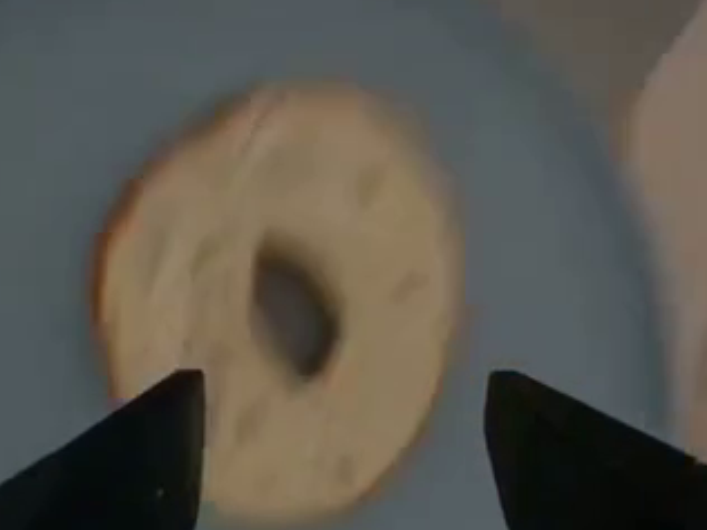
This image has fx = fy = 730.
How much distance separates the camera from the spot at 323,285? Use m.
0.192 meters.

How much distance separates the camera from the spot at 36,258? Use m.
0.182 meters.

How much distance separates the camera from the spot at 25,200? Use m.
0.181 meters.

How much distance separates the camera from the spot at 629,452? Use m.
0.079 meters.

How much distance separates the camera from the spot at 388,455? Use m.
0.197 meters.

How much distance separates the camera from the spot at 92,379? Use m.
0.185 meters.

